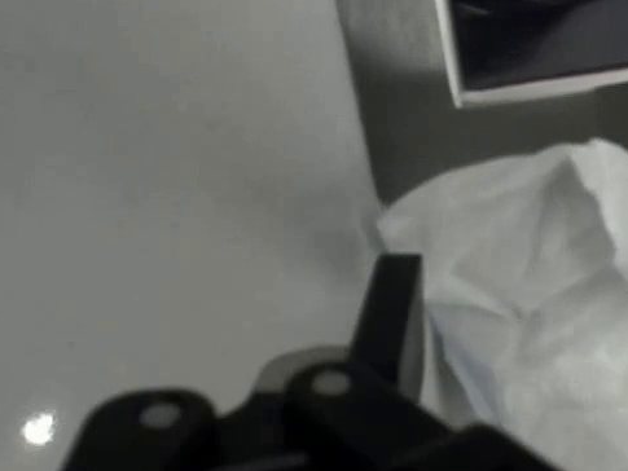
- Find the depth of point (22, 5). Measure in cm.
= 17
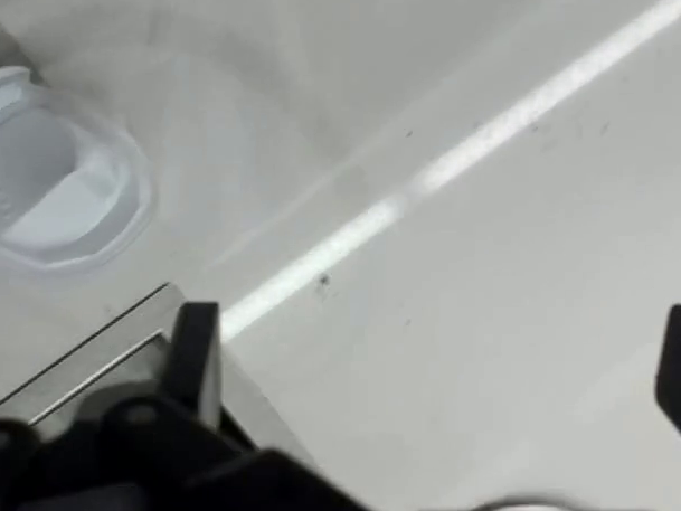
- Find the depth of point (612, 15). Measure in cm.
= 39
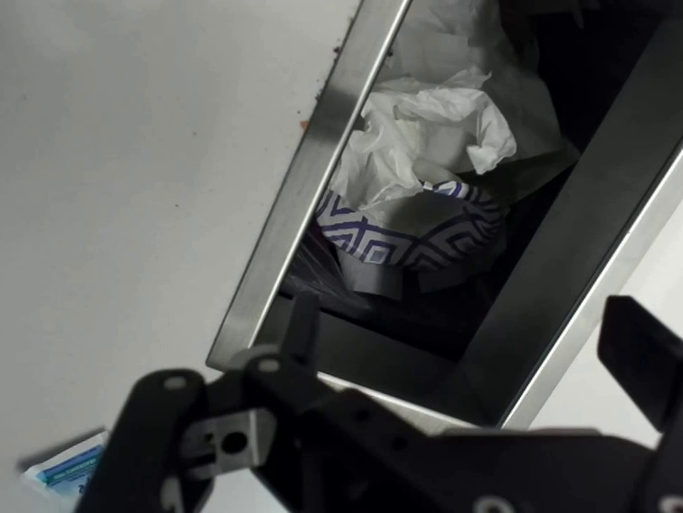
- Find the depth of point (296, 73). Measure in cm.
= 23
